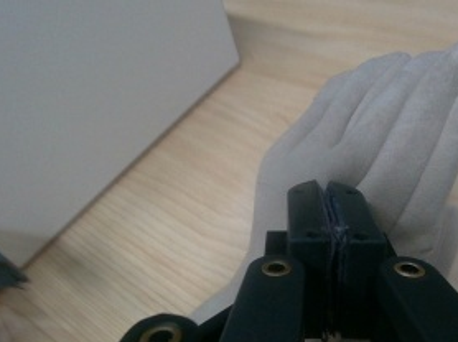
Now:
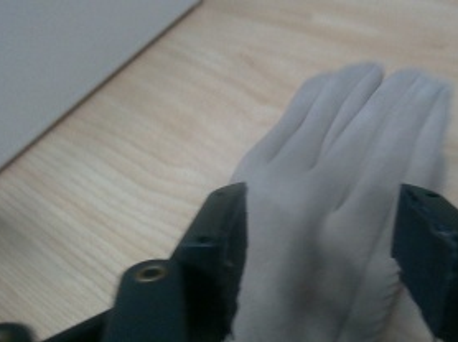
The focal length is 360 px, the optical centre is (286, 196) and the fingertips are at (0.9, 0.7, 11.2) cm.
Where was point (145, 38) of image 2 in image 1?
[193, 98]
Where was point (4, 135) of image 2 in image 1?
[80, 189]
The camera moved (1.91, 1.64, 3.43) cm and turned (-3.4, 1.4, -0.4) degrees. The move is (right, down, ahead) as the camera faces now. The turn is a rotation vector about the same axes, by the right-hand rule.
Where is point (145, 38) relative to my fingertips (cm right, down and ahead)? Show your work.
Same point in image 1: (193, 98)
Lens distortion: small
Without the rotation = (193, 98) rotated by (3.4, -1.4, 0.4) degrees = (183, 73)
Disparity in x = 183 − 145 = 38 px
Pixels from centre = 183 − 286 = -103 px
Depth = (focal length × move right − pixels from centre × move ahead) ÷ disparity = (360 × 1.91 − (-103) × 3.43) ÷ 38 = (687.6 − (-353.29)) ÷ 38 = 1040.89 ÷ 38 = 27.4 cm
Right of the camera ≈ -10.8 cm
Down from the camera ≈ -12.2 cm
Offset = (right, down, depth) − fingertips = (-10.8, -12.2, 27.4) − (0.9, 0.7, 11.2) = (-11.7, -12.9, 16.2) cm
If I closed now, would that point be between the fingertips? no
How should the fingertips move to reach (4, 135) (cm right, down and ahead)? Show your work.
Same point in image 1: (80, 189)
Lens distortion: small
Without the rotation = (80, 189) rotated by (3.4, -1.4, 0.4) degrees = (68, 166)
Disparity in x = 68 − 4 = 64 px
Pixels from centre = 68 − 286 = -218 px
Depth = (focal length × move right − pixels from centre × move ahead) ÷ disparity = (360 × 1.91 − (-218) × 3.43) ÷ 64 = (687.6 − (-747.74)) ÷ 64 = 1435.34 ÷ 64 = 22.4 cm
Right of the camera ≈ -17.8 cm
Down from the camera ≈ -3.9 cm
Offset = (right, down, depth) − fingertips = (-17.8, -3.9, 22.4) − (0.9, 0.7, 11.2) = (-18.7, -4.6, 11.2) cm
If I closed now, would that point be between the fingertips? no
